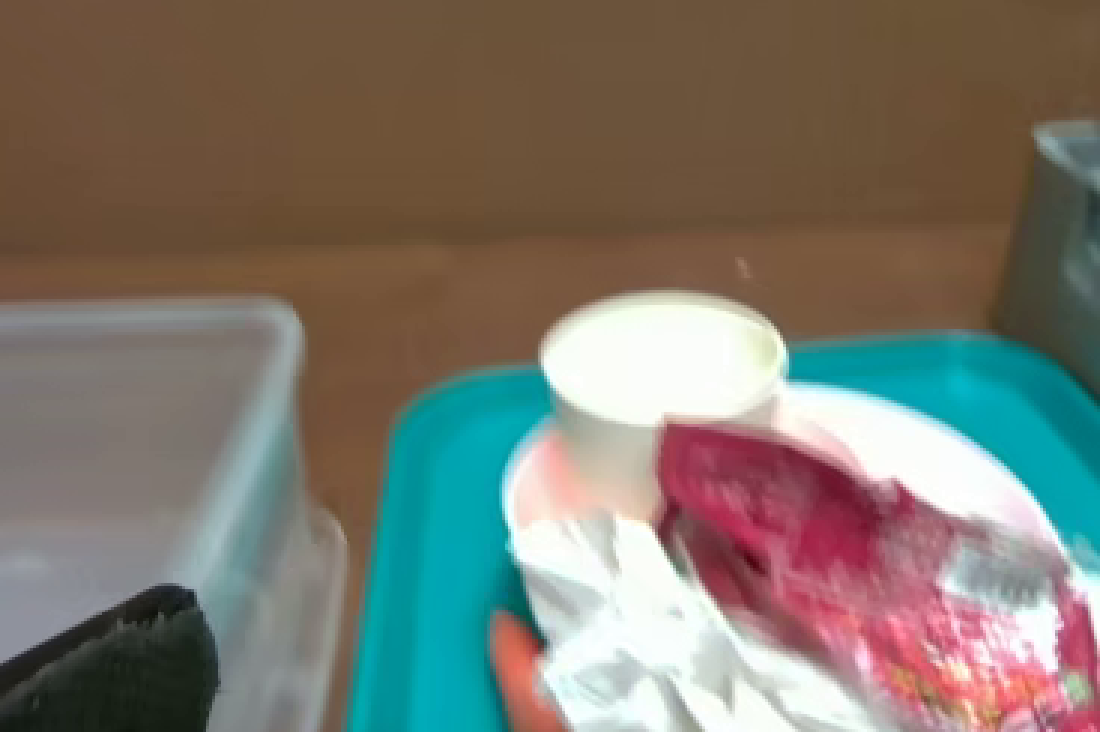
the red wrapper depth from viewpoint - 264 mm
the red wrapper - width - 52 mm
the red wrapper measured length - 123 mm
